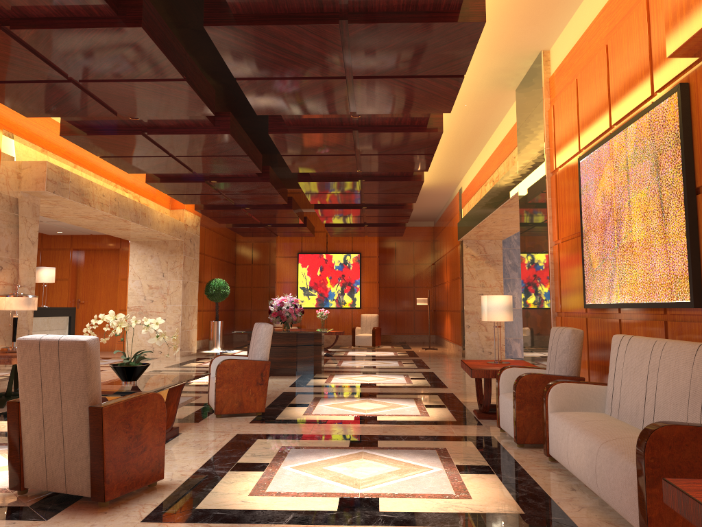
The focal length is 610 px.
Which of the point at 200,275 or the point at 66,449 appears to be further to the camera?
the point at 200,275

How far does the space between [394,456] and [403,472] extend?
0.45 meters

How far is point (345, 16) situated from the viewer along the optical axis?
15.2ft

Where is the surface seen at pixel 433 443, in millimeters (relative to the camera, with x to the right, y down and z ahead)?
(693, 1714, 5097)

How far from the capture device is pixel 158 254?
1451cm

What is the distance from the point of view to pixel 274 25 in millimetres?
4662

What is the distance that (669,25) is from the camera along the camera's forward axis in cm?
390

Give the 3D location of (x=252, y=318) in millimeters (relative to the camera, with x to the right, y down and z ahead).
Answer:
(-3422, 2741, 21128)

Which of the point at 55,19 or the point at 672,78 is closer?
the point at 672,78

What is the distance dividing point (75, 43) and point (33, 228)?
15.2 feet

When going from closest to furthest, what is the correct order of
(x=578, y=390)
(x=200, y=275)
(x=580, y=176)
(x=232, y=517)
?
(x=232, y=517)
(x=578, y=390)
(x=580, y=176)
(x=200, y=275)

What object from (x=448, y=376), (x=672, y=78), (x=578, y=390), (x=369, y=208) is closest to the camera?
(x=672, y=78)

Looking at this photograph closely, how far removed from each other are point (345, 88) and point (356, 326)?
44.1ft

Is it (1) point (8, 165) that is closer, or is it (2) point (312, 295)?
(1) point (8, 165)

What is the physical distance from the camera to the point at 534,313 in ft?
24.8

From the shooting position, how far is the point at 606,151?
521 centimetres

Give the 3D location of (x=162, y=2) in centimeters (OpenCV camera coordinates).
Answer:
(-189, -237, 608)

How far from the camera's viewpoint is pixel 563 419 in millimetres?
4184

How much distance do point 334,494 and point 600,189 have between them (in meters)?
3.46

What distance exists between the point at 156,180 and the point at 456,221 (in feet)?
24.6

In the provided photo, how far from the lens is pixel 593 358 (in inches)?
224

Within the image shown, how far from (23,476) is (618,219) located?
4623mm

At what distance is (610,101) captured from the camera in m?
5.30
